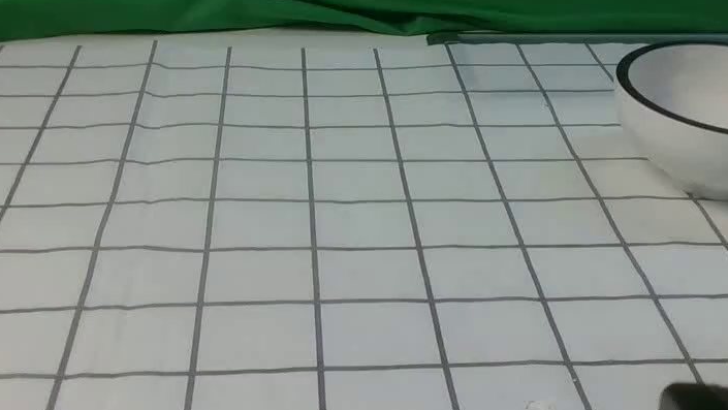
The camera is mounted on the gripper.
Depth difference? the spot at (189,59) vs. the spot at (722,190). Reply in plain English.
The depth of the spot at (189,59) exceeds that of the spot at (722,190) by 0.139 metres.
Am I right that the spot at (657,318) is closer to the camera than the spot at (124,111), or not? (yes/no)
yes
Give me the depth of the spot at (569,41). Reply in plain English.
From the look of it, the spot at (569,41) is 0.630 metres from the camera.
Could you estimate how far the spot at (662,336) is from the camera? Reply in plain English.
The depth of the spot at (662,336) is 0.370 metres.
Check whether the distance from the camera to the spot at (138,271) exceeds 0.2 metres. (yes/no)
yes
